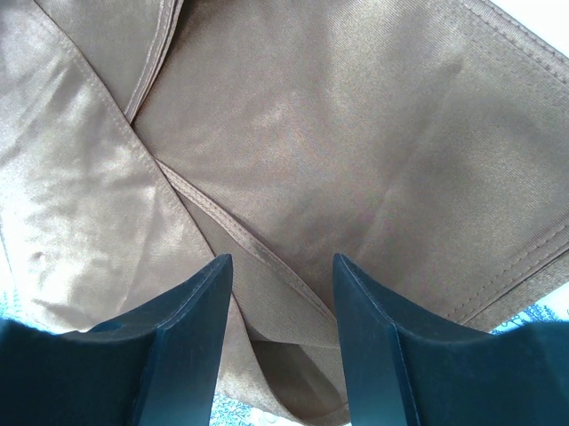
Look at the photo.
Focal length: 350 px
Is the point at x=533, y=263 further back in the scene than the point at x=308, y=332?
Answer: no
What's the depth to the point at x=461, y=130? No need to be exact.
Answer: 133 mm
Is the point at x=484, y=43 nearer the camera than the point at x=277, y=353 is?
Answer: yes
